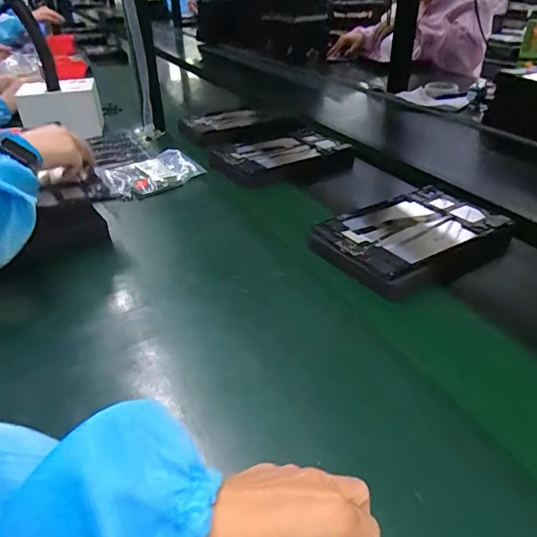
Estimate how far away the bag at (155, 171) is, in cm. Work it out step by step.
Opposite edges: (88, 194), (200, 165)
Actual size ≈ 20.6 cm
Size in the image = √((200 - 88)² + (194 - 165)²) = 116 px
Focal length ≈ 460 px
Depth = focal length · actual size / size in the image = 460 · 20.6 / 116 = 81.7 cm
